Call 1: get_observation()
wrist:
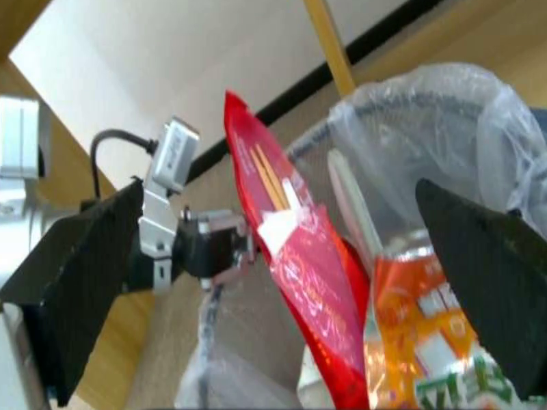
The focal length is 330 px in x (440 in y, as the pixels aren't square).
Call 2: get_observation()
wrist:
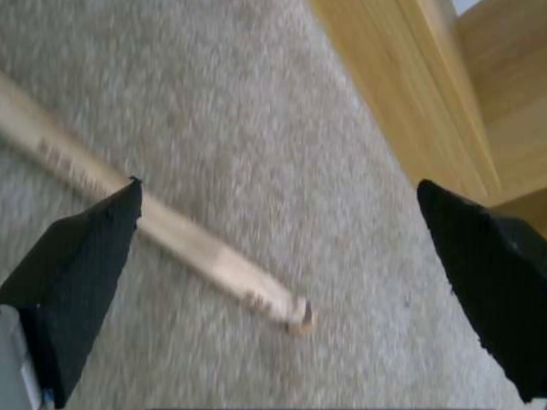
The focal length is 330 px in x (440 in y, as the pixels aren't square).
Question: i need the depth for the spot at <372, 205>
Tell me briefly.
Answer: I'd say 350 millimeters.

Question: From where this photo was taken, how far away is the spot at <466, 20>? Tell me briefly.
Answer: Looks like 662 millimeters.

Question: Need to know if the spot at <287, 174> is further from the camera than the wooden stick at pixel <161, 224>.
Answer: yes

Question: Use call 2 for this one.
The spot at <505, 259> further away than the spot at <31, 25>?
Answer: no

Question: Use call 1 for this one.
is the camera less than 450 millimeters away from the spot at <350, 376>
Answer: yes

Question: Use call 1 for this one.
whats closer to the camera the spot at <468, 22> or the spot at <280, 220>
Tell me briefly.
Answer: Going with the spot at <280, 220>.

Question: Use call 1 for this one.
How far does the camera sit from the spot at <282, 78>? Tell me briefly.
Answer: Estimated at 1017 millimeters.

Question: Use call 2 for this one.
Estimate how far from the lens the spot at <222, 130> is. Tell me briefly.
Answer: Approximately 208 millimeters.

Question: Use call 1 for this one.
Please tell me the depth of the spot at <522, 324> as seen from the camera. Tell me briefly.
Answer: It's about 81 millimeters away.

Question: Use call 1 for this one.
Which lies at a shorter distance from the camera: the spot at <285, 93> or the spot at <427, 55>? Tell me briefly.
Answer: Going with the spot at <427, 55>.

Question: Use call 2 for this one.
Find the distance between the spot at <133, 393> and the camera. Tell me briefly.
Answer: It's 131 millimeters away.

